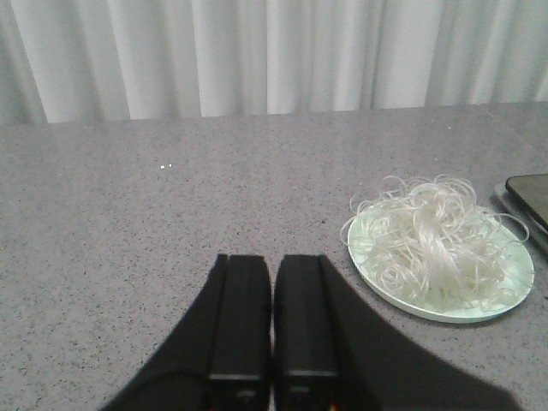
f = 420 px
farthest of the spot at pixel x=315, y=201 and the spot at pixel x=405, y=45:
the spot at pixel x=405, y=45
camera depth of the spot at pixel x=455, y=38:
30in
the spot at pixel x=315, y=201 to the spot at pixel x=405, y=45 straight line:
15in
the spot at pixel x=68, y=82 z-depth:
30in
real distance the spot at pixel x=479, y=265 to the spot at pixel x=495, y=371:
4in
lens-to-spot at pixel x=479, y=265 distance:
15in
